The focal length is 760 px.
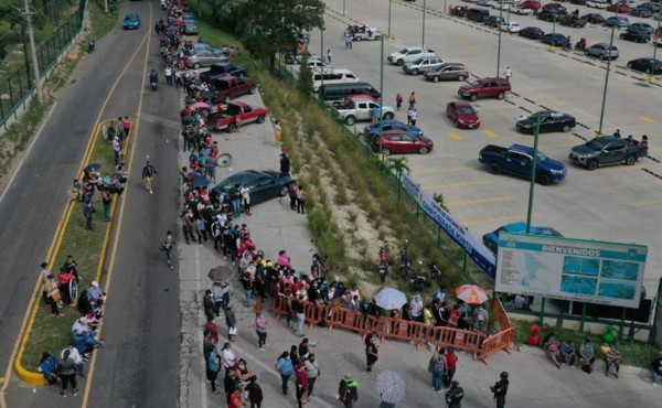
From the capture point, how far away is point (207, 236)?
1048 inches

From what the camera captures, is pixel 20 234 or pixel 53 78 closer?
pixel 20 234

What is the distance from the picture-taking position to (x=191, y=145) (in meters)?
35.5

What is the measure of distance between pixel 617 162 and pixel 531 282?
62.7 ft

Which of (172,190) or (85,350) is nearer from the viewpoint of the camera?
(85,350)

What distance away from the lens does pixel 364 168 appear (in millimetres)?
35938

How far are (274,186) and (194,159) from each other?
403 cm

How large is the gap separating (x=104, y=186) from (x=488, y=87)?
31.3m

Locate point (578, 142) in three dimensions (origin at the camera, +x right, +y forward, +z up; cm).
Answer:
(1434, 4375, 354)

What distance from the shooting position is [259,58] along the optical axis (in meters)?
53.6

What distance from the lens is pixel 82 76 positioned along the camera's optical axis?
163 feet

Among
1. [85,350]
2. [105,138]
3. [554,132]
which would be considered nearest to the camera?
[85,350]

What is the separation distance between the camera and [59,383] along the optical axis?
18.4 m

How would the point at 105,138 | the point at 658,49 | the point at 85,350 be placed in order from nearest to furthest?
the point at 85,350
the point at 105,138
the point at 658,49

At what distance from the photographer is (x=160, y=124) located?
3981 centimetres

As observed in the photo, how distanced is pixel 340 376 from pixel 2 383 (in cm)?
841

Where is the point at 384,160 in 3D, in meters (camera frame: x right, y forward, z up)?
(2.77, 39.09, 2.25)

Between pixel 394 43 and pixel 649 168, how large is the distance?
1419 inches

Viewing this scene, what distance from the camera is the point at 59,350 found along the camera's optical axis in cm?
1980

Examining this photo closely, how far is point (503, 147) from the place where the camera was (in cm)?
4059

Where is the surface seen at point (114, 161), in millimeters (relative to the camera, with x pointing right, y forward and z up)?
(-9762, 34031, 1913)

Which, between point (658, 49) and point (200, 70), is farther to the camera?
point (658, 49)

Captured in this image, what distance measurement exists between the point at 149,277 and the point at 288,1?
31916mm
